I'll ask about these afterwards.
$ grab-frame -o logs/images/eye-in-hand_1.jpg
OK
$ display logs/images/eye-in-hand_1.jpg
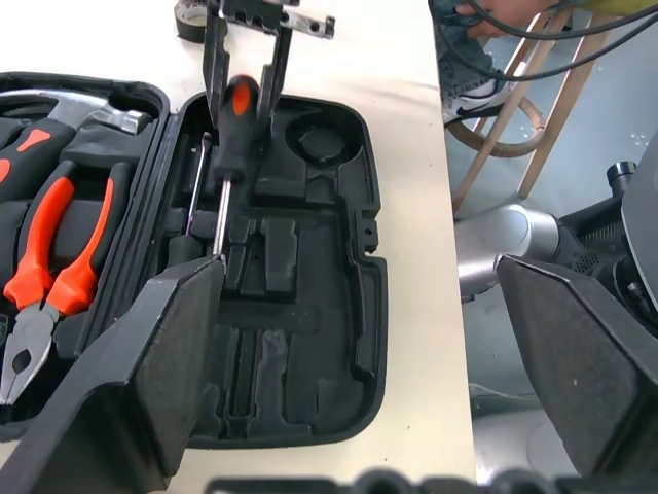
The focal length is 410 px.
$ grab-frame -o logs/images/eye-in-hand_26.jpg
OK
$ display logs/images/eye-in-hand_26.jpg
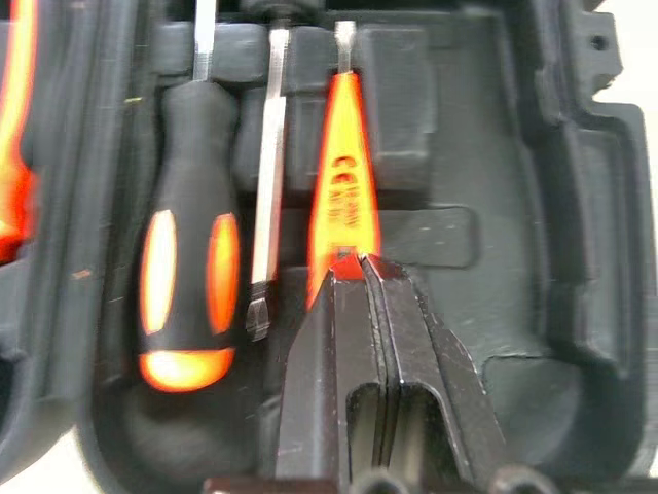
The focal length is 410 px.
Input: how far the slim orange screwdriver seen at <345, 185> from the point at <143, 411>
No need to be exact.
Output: 8 cm
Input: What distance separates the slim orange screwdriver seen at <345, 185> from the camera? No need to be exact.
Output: 11 cm
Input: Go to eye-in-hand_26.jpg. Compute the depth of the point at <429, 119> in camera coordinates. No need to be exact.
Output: 11 cm
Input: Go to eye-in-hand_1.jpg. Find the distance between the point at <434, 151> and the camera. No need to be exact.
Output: 31 cm
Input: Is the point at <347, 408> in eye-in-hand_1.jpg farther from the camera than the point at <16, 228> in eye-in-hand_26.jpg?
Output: Yes
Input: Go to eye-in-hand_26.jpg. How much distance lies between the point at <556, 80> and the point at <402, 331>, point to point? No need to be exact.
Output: 9 cm
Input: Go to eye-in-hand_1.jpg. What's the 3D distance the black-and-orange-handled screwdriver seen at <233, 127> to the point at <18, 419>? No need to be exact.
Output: 18 cm
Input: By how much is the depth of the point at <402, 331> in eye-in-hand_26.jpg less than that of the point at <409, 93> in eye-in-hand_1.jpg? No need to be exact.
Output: 28 cm
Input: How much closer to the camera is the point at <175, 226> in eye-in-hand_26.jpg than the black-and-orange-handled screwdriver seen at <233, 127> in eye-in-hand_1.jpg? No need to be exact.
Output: 15 cm
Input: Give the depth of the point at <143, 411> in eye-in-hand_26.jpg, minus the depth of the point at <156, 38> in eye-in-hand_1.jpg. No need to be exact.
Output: -24 cm
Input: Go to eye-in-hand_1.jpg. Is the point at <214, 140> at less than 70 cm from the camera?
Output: Yes
